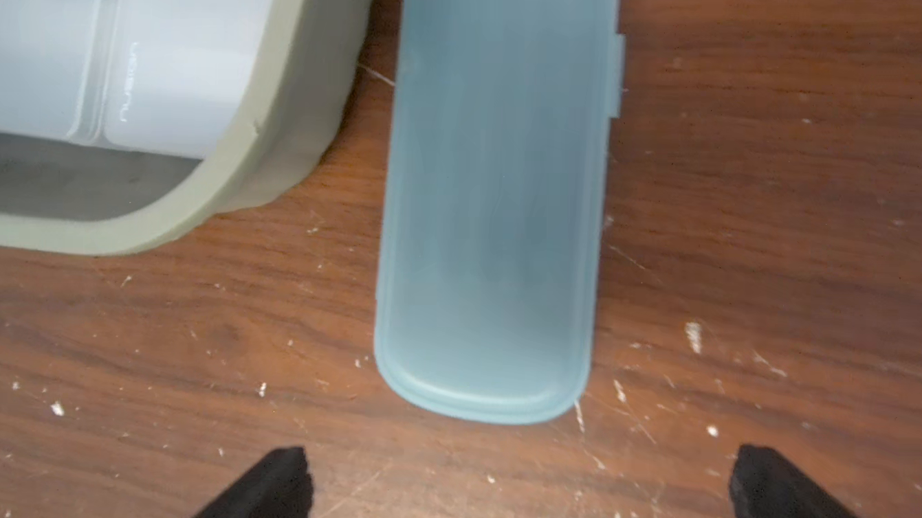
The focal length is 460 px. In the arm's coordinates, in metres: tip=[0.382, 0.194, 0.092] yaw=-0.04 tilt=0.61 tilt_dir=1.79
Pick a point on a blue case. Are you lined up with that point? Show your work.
Blue case: at (510, 55)
Spot straight below the gripper: (525, 408)
Gap right in the picture ≈ -0.004 m
Gap up in the picture ≈ 0.106 m
Picture right, in the arm's axes = (cos(yaw), sin(yaw)) = (cos(-0.04), sin(-0.04)) = (0.999, -0.040)
Picture up, in the arm's axes = (-sin(yaw), cos(yaw)) = (0.040, 0.999)
Move = gap right * picture right + gap up * picture up = -0.004 * (0.999, -0.040) + 0.106 * (0.040, 0.999) = (0.000, 0.106) m
Target = tip + move = (0.382, 0.194) + (0.000, 0.106) = (0.382, 0.300) m
Length of the move = sqrt(0.000^2 + 0.106^2) = 0.106 m
Lined up (within 0.02 m)? 0.106 >= 0.02, so no
